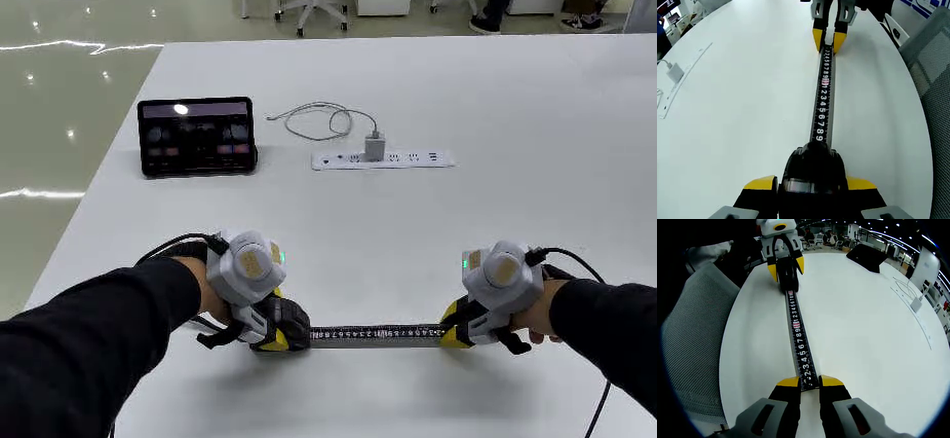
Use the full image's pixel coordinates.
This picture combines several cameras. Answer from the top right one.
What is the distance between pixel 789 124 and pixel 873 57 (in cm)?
22.2

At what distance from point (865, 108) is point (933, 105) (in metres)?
0.165

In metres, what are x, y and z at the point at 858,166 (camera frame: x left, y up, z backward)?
(-0.067, -0.072, -0.150)

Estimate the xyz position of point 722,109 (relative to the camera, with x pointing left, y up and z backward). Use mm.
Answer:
(141, 1, -209)

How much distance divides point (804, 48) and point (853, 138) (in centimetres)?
21.1

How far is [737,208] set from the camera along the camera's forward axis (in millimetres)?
55

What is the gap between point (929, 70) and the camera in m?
0.198

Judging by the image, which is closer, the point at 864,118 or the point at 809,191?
the point at 809,191

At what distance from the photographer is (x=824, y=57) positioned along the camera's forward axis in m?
0.239

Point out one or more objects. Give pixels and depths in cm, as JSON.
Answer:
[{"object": "tape measure case", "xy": [812, 206], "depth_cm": 6.4}]

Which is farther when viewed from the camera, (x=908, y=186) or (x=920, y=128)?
(x=920, y=128)

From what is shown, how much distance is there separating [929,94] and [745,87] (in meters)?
0.371

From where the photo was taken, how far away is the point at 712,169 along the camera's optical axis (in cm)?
15.7

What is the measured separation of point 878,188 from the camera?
13.1 cm

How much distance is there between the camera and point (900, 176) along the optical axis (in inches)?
5.27

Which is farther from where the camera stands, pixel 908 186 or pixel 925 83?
pixel 925 83

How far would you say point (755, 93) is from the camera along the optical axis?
0.219 metres

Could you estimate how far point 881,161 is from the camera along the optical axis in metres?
0.149
